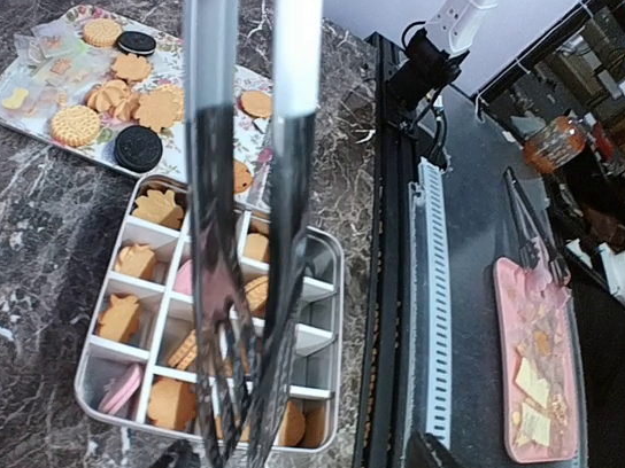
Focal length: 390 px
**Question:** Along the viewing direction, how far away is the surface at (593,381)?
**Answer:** Roughly 60.9 cm from the viewpoint.

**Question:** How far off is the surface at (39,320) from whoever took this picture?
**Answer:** Approximately 23.6 cm.

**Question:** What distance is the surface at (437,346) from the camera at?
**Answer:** The depth is 42.6 cm.

